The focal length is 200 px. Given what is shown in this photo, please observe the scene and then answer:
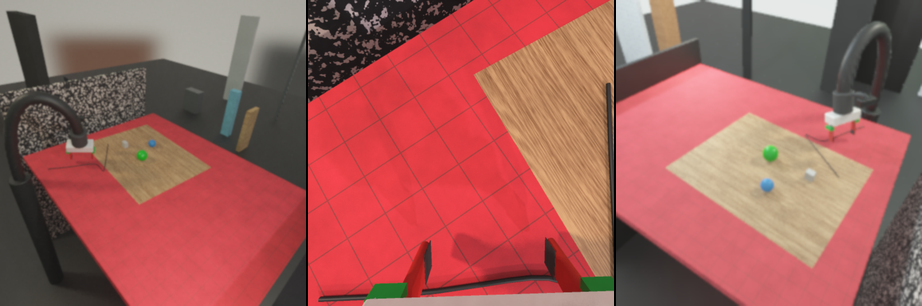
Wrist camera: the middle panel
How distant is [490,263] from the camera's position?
18.3 centimetres

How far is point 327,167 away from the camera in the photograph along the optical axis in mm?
218

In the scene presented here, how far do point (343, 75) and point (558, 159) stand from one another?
0.369 meters

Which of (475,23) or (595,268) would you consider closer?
(595,268)

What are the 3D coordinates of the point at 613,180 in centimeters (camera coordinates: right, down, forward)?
(14.3, 2.6, 17.4)

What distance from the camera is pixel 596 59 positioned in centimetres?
19.7

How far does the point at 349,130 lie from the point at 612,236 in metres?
0.279

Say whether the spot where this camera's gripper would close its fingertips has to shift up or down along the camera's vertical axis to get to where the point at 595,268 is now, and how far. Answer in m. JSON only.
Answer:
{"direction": "down", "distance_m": 0.023}

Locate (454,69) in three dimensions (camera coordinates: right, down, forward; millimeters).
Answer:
(-6, -90, 216)

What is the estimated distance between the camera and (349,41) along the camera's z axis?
1.027 ft

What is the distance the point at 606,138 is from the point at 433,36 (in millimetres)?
213

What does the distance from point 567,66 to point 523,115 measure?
0.071 m

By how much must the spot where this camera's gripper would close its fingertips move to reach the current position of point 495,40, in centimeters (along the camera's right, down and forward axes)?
(1.5, -20.5, 5.2)

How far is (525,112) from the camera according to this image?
199mm

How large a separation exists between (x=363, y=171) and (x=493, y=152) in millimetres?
134

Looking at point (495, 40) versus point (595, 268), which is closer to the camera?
point (595, 268)

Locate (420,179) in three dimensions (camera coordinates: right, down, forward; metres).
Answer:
(-0.040, 0.026, 0.204)

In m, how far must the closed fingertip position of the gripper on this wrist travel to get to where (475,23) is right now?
0.233

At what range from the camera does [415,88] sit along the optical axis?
0.219 m

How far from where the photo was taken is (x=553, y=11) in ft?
0.692

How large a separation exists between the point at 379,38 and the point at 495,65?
228 mm

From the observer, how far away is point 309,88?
34.9cm

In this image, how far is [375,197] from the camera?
0.680 ft
